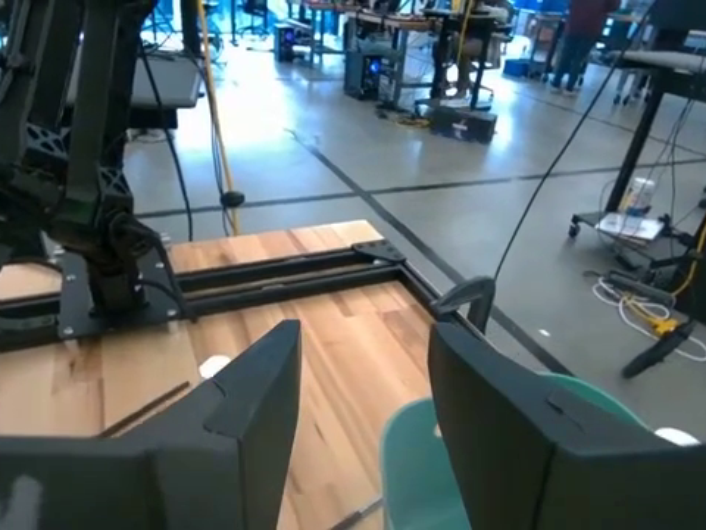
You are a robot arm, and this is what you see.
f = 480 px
Operator: From the camera, how far is the point at (143, 202)?
Robot: That's 271 centimetres.
Operator: distance from the point at (611, 224) to the point at (647, 382)?
Robot: They're about 107 centimetres apart.
Operator: Where along the depth axis is the point at (594, 71), counting from the camera?
Robot: 580 centimetres, roughly.
Operator: So which is further, the point at (693, 225) or the point at (374, 30)?
Robot: The point at (374, 30) lies farther out.
